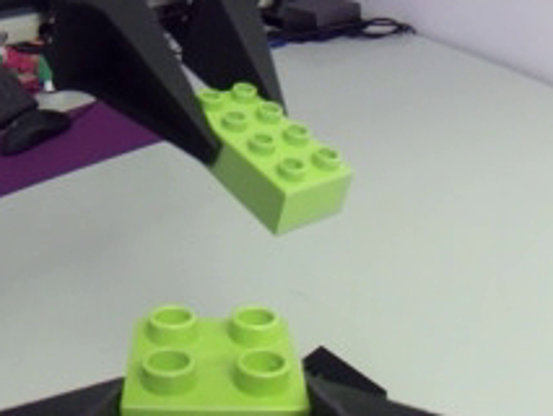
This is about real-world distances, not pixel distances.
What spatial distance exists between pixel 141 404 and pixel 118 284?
473 mm

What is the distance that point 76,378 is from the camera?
440 mm

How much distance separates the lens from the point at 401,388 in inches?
15.81

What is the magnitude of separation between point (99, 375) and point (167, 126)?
301mm

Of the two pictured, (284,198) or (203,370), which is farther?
(284,198)

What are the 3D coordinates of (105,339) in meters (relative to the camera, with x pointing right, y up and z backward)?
(-0.144, -0.111, -0.477)

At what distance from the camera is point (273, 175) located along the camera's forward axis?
0.187 metres

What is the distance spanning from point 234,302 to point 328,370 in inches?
5.52

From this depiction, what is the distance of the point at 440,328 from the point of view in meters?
0.447

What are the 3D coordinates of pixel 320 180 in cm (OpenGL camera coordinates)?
(1.4, 0.9, -18.9)

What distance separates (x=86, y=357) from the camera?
0.459 meters

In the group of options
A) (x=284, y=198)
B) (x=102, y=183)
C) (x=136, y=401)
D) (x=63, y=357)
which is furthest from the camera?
(x=102, y=183)

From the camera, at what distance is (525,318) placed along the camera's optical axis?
0.443 meters

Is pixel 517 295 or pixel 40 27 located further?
pixel 517 295

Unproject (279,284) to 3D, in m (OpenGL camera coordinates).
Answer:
(0.003, -0.067, -0.517)

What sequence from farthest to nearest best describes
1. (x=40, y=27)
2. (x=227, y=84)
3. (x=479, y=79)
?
(x=479, y=79) → (x=227, y=84) → (x=40, y=27)

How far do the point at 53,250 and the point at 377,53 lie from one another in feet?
2.208

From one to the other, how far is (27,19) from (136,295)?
350 mm

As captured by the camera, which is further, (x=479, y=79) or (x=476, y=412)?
(x=479, y=79)

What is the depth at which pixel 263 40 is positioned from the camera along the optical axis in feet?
0.777

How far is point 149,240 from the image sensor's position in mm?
596

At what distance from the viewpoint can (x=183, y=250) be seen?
0.575 metres

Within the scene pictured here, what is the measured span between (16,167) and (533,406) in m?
0.732
